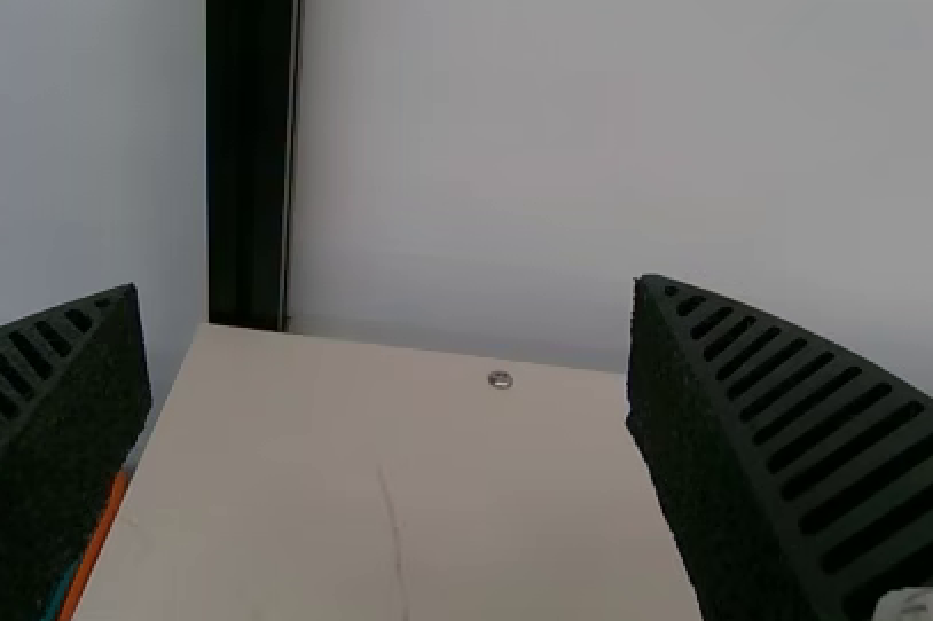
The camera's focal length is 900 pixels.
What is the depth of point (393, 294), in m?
0.542
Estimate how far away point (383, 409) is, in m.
0.464
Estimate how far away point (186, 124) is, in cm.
48.5
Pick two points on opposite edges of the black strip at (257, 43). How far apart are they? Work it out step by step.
Physical size ≈ 4.1 cm
Endpoints: (207, 43), (294, 43)
Apparent size = 294 − 207 = 87 px
